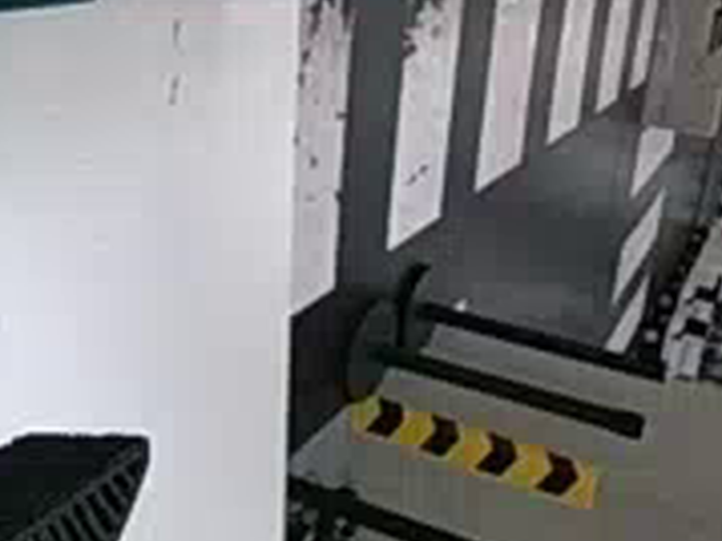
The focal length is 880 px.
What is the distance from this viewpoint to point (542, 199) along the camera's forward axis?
4329 millimetres

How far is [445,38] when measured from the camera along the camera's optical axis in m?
2.771

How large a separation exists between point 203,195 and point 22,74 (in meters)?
0.177

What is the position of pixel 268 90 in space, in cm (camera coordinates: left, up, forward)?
(6.7, 13.4, 65.3)

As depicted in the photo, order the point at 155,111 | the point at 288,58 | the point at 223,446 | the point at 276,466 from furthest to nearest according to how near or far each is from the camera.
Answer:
the point at 276,466 → the point at 223,446 → the point at 288,58 → the point at 155,111

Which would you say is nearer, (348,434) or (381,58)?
(381,58)

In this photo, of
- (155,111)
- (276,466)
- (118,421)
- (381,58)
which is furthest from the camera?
(381,58)

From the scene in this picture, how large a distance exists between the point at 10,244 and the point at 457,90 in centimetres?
261.2

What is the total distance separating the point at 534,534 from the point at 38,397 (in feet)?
7.618

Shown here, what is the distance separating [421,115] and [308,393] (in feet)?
3.022

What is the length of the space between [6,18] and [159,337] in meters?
0.249

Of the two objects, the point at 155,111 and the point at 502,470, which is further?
the point at 502,470

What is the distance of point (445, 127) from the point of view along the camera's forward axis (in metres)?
2.960

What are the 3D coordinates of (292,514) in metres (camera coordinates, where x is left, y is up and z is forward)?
(0.182, -0.693, 2.637)

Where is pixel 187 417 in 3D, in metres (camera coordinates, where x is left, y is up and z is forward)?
(0.123, -0.106, 0.675)

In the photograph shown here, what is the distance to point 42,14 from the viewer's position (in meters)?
0.457

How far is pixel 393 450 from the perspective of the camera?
2843 mm

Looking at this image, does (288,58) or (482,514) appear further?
(482,514)

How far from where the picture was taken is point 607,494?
100.06 inches

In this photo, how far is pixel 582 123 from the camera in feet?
15.483

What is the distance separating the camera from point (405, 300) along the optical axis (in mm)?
3007

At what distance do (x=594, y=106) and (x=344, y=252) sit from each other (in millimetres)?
2851

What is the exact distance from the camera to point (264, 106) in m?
0.652
